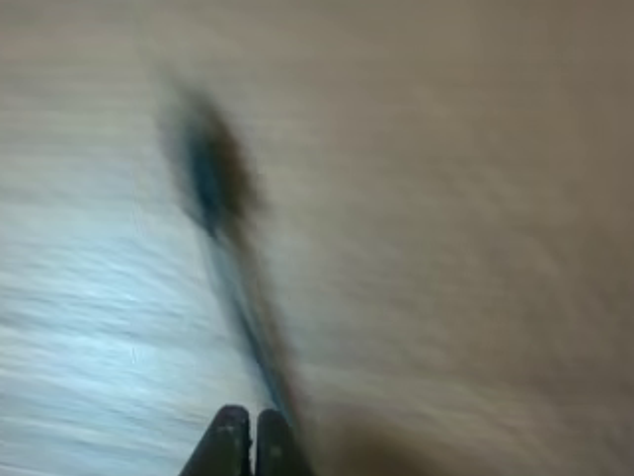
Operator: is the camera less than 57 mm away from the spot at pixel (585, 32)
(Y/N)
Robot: N
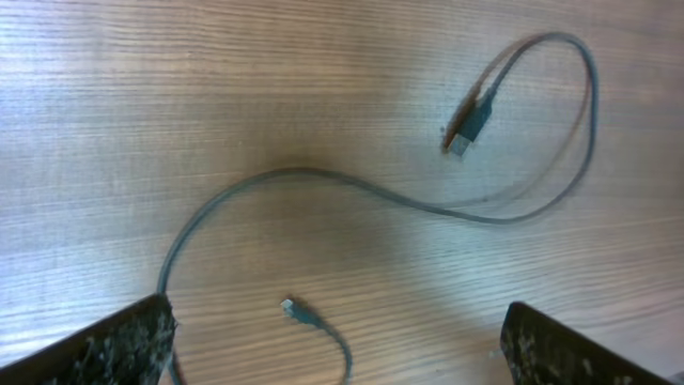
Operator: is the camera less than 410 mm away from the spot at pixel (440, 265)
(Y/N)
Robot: Y
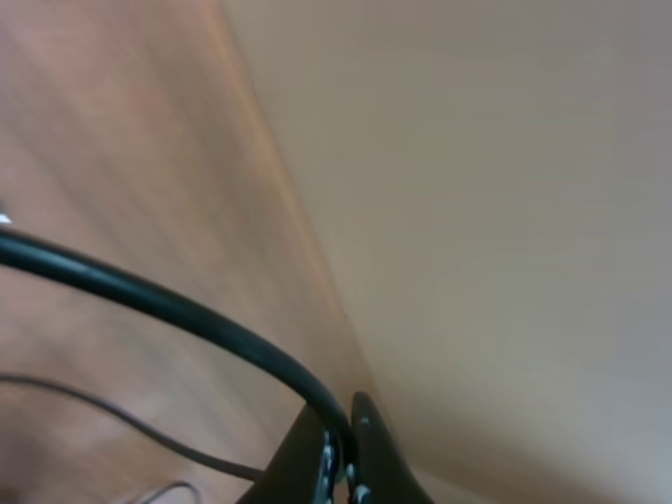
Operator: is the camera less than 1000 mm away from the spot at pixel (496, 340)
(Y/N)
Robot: Y
